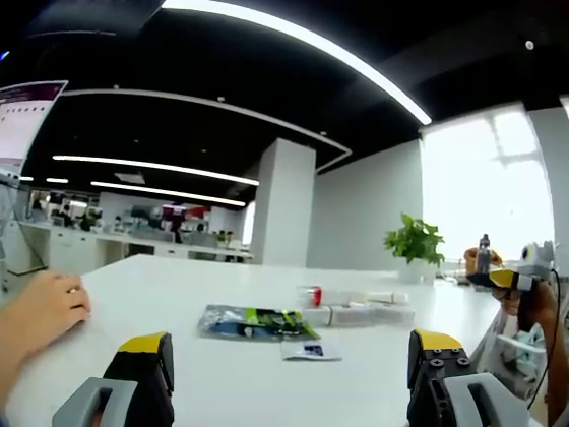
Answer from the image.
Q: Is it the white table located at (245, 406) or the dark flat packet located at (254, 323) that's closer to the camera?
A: the white table
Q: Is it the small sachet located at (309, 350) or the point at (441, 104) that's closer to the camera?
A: the small sachet located at (309, 350)
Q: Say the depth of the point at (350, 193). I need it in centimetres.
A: about 364.7 cm
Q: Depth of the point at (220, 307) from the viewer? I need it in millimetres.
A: about 317 mm
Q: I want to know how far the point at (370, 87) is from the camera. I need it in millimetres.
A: about 2109 mm
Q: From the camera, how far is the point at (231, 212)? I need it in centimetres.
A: about 544.4 cm
